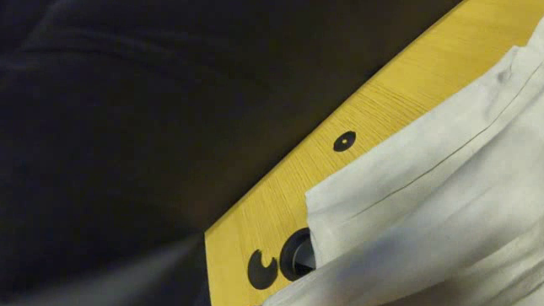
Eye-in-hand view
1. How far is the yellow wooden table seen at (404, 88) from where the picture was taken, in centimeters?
Around 25.7 cm
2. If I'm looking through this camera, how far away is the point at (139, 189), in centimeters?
Around 23.4 cm
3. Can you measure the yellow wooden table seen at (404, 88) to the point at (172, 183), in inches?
Around 10.4 in
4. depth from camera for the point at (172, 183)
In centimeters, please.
Around 25.2 cm
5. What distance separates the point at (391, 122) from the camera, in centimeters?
Around 24.5 cm
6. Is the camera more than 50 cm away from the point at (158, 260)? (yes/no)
No
